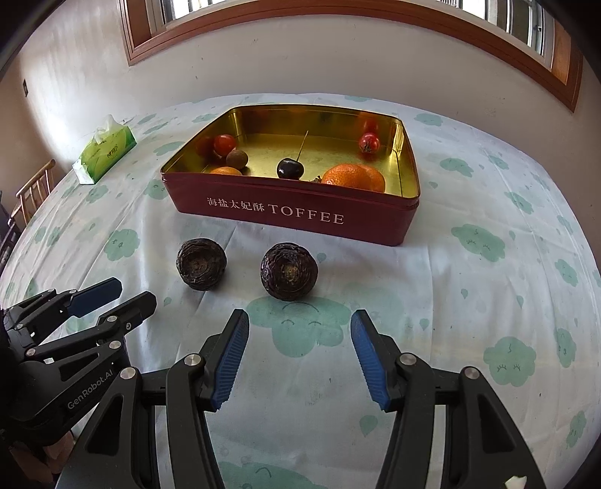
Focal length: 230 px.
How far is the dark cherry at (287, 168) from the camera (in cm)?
23.0
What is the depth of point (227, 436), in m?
0.106
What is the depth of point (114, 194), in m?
0.261
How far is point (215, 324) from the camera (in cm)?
15.1
